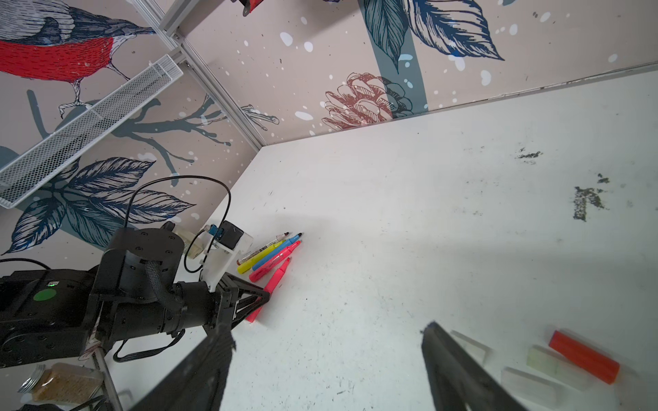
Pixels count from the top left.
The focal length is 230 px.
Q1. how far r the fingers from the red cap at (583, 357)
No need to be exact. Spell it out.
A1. Twenty-four centimetres

